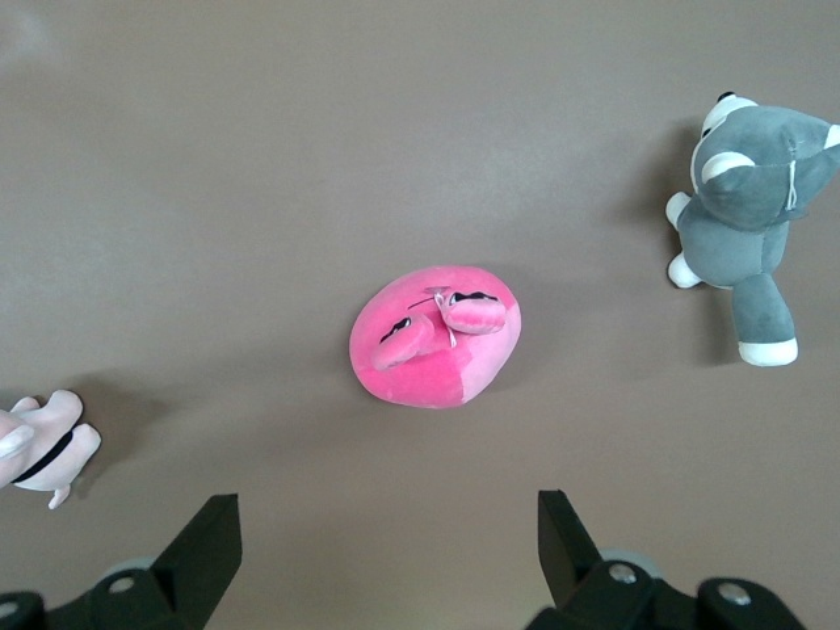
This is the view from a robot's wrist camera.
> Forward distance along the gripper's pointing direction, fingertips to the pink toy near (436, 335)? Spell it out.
Thirty centimetres
